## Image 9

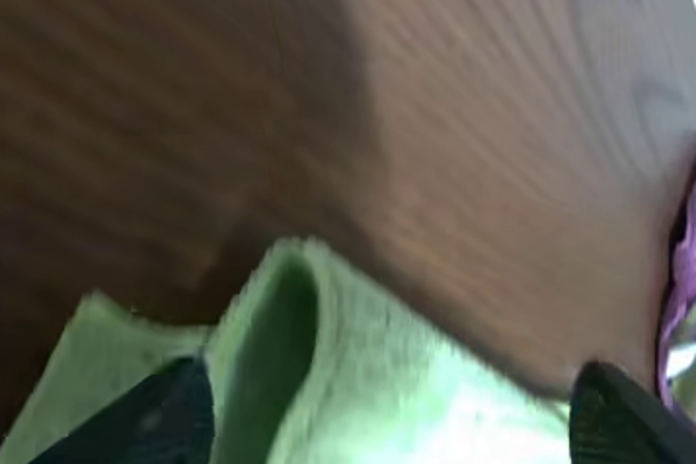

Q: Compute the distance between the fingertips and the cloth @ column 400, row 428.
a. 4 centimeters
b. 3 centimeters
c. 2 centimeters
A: a.
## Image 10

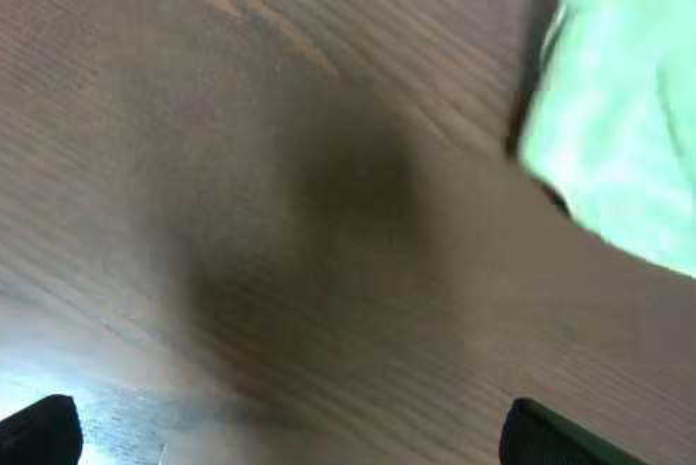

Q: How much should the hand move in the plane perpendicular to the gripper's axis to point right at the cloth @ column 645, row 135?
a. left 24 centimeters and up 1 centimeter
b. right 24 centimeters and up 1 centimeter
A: b.
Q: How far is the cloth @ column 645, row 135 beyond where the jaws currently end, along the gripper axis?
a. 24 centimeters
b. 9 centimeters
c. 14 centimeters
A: a.
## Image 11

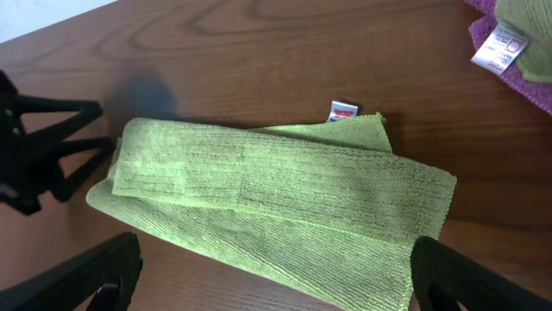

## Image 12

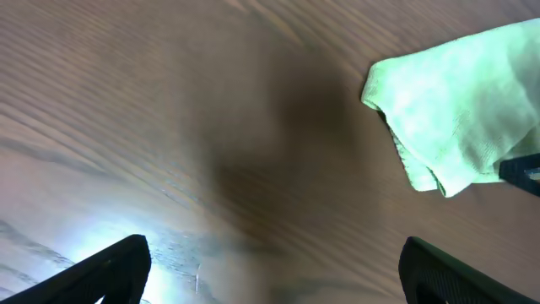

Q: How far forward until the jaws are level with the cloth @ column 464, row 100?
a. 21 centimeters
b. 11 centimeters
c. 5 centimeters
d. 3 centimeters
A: a.
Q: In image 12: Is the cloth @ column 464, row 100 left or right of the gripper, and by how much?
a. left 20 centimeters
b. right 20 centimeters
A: b.
